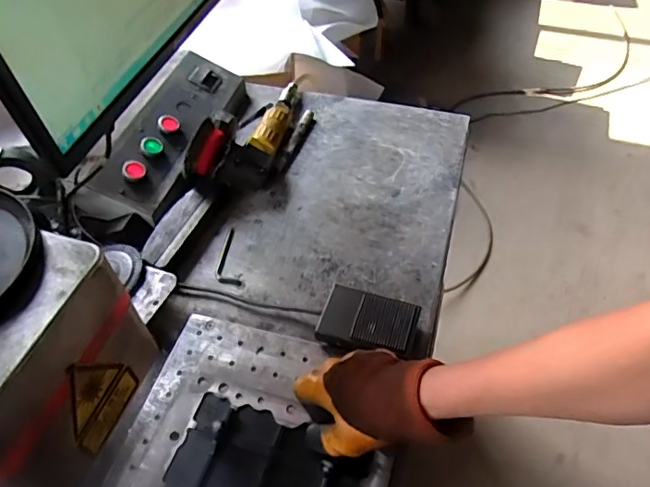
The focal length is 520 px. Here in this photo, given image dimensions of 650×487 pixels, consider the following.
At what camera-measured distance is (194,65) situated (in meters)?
0.82

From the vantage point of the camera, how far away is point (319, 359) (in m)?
0.56

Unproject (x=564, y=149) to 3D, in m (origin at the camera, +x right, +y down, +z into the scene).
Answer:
(0.881, -0.345, 1.913)

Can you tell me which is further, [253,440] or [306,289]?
[306,289]

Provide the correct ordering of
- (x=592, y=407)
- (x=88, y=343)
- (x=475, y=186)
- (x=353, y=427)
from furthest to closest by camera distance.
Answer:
(x=475, y=186) > (x=353, y=427) > (x=592, y=407) > (x=88, y=343)

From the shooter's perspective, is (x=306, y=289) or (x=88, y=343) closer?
(x=88, y=343)

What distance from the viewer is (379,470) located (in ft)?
1.53

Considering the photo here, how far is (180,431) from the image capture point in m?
0.49

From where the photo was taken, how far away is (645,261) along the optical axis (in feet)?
5.10

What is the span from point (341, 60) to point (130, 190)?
1.19 m

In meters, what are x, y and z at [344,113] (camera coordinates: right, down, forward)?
(0.031, -0.206, 0.825)

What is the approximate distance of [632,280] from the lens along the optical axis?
150.5 cm

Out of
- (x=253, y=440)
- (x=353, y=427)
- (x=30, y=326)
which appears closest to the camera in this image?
(x=30, y=326)

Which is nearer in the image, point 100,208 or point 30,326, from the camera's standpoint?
point 30,326

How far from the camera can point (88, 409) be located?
25.2cm

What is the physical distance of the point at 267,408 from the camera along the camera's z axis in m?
0.51

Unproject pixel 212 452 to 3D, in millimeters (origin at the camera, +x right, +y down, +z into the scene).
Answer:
(-102, 191, 474)

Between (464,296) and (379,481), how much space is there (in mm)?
1105

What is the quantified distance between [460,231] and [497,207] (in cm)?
18.5

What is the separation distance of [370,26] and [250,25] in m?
0.41

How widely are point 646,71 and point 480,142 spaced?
95.2 centimetres

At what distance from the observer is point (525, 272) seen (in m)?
1.55

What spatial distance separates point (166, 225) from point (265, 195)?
0.463 feet
